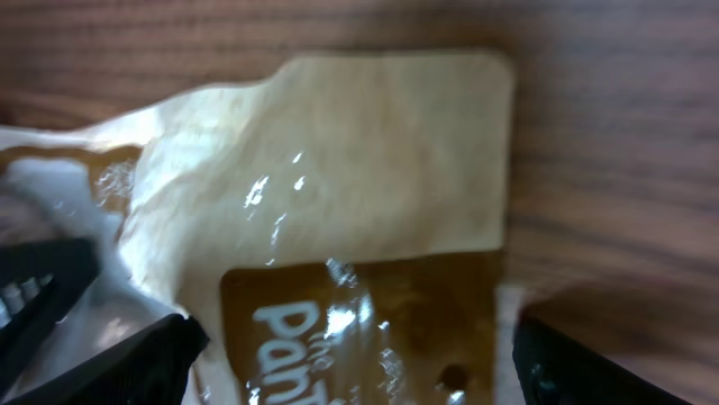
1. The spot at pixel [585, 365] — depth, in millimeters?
Close to 67 millimeters.
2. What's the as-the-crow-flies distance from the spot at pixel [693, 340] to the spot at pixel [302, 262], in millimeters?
It's about 97 millimeters.
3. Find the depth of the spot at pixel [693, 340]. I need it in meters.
The camera is 0.085 meters from the spot at pixel [693, 340].
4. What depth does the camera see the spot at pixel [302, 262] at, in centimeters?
It's roughly 10.1 centimeters from the lens.
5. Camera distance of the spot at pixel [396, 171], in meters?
Depth: 0.090 meters.
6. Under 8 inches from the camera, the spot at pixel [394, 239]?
yes
